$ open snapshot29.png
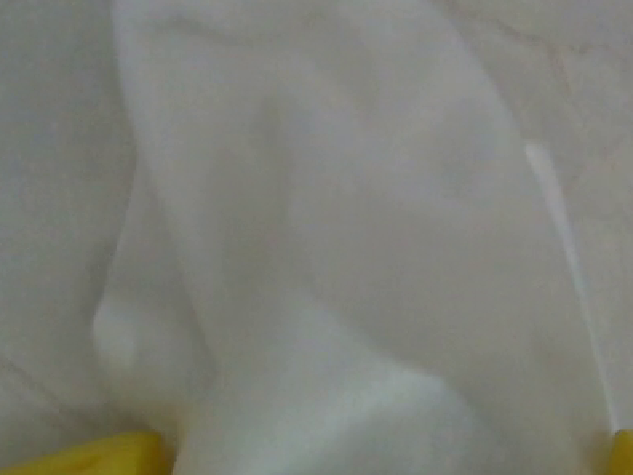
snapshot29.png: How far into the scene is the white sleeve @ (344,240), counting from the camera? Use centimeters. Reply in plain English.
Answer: Seen from the camera, the white sleeve @ (344,240) lies at a depth of 9.7 centimetres.
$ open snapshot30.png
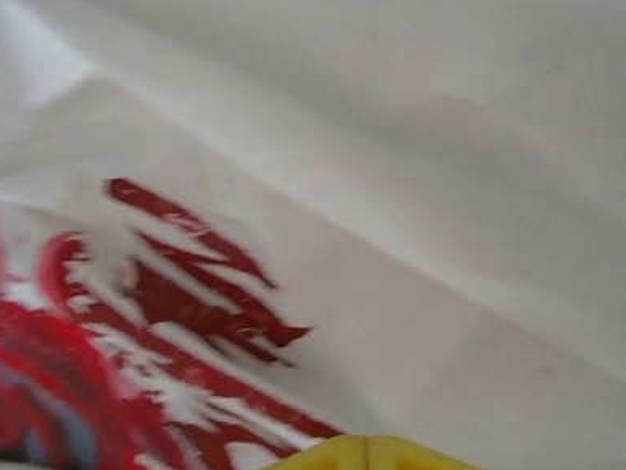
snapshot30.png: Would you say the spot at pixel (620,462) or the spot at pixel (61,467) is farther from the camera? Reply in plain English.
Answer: Given the spot at pixel (620,462) and the spot at pixel (61,467), the farther one from the lens is the spot at pixel (61,467).
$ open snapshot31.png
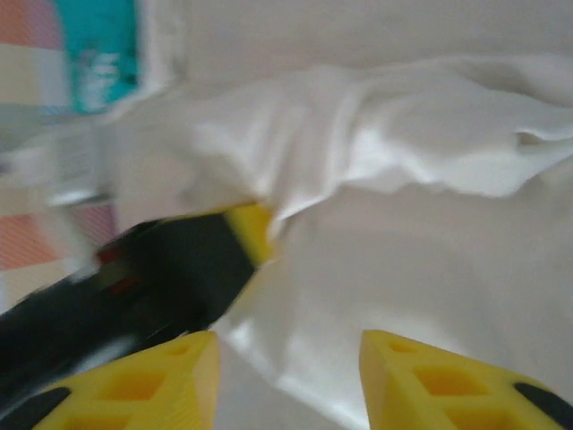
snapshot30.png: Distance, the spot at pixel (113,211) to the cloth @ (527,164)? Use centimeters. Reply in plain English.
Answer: distance from the spot at pixel (113,211) to the cloth @ (527,164) is roughly 11.8 centimetres
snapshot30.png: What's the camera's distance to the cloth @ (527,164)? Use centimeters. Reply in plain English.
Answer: The camera sees the cloth @ (527,164) at a depth of 12.8 centimetres.
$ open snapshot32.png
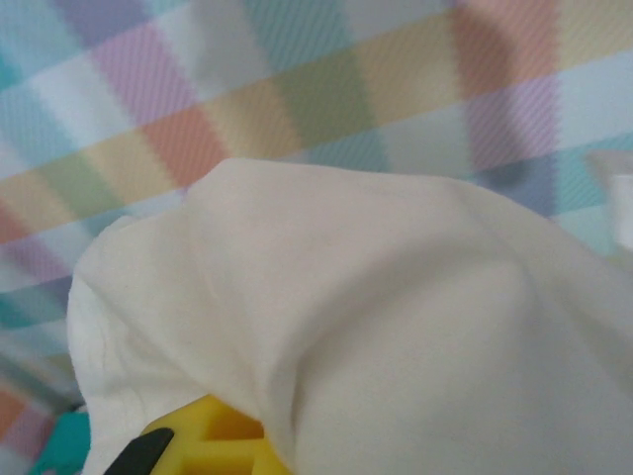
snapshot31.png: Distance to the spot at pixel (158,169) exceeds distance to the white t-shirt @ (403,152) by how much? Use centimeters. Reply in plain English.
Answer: From the viewpoint, the spot at pixel (158,169) is farther than the white t-shirt @ (403,152) by approximately 25.5 centimetres.
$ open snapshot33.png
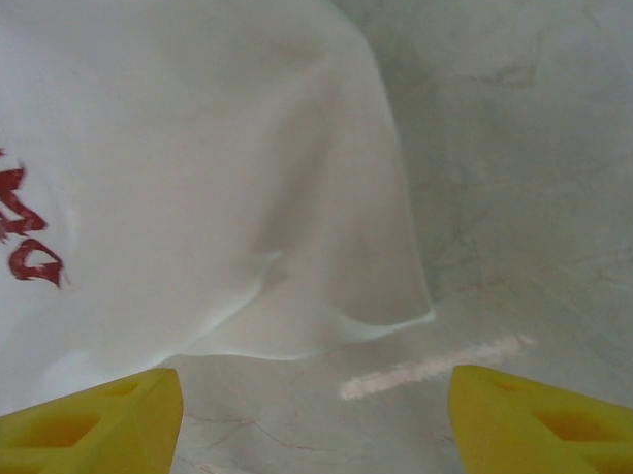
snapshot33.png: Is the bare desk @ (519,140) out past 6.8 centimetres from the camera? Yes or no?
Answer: Yes.
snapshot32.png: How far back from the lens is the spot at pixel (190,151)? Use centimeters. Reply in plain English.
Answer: The distance between the lens and the spot at pixel (190,151) is 46.4 centimetres.
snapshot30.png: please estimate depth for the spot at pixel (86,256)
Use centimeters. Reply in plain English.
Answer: The camera is separated from the spot at pixel (86,256) by 19.0 centimetres.
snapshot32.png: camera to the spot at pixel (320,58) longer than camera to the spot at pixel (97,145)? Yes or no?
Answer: No.
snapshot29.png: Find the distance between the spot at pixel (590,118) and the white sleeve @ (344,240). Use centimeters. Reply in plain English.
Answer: The real-world distance between the spot at pixel (590,118) and the white sleeve @ (344,240) is approximately 6.1 centimetres.
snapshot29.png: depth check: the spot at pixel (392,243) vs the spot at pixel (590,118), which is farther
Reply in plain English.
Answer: Seen from the camera, of the spot at pixel (392,243) and the spot at pixel (590,118) the further one is the spot at pixel (590,118).
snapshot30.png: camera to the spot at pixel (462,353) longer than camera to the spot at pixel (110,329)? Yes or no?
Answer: No.
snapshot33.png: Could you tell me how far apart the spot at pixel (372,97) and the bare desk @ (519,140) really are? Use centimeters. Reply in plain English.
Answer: The Euclidean distance from the spot at pixel (372,97) to the bare desk @ (519,140) measures 3.8 centimetres.
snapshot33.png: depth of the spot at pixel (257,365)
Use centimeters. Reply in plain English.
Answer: The estimated depth of the spot at pixel (257,365) from the camera is 15.1 centimetres.
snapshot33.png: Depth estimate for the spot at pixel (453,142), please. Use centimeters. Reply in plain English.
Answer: The range from the camera to the spot at pixel (453,142) is 10.1 centimetres.
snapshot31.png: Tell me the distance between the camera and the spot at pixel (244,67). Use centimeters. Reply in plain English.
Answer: The distance from the camera to the spot at pixel (244,67) is 25.6 centimetres.
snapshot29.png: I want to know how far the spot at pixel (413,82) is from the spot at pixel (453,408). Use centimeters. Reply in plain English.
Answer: The direct distance between the spot at pixel (413,82) and the spot at pixel (453,408) works out to 5.4 centimetres.
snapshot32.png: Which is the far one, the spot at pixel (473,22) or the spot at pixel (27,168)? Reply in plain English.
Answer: Of the spot at pixel (473,22) and the spot at pixel (27,168), the one with the larger depth is the spot at pixel (27,168).
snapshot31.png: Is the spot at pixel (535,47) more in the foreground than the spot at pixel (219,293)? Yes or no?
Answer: Yes.
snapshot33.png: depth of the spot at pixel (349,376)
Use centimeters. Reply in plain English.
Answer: From where the picture was taken, the spot at pixel (349,376) is about 13.4 centimetres away.
